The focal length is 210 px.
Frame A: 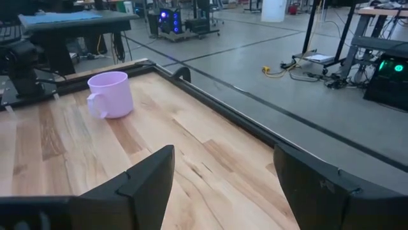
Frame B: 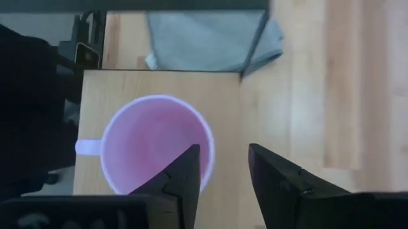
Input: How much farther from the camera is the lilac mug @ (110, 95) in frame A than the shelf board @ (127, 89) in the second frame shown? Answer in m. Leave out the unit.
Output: 0.199
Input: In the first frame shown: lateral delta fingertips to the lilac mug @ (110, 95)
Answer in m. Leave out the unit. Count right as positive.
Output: -0.218
